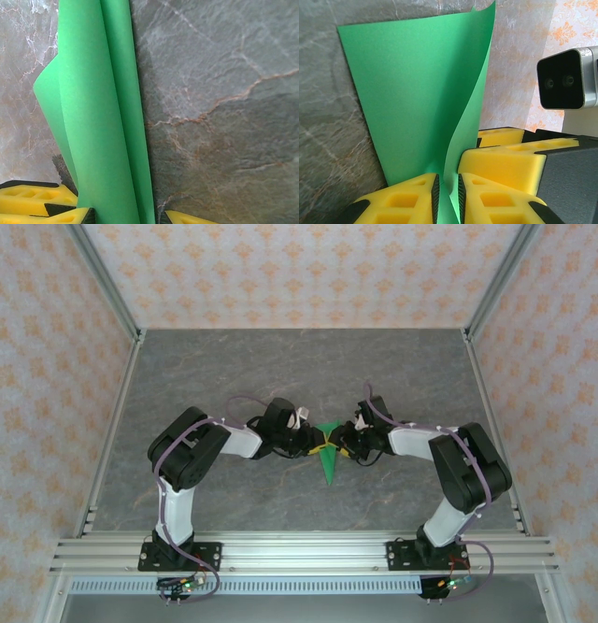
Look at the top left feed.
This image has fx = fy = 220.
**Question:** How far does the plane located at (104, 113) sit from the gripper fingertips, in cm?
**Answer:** about 4.6 centimetres

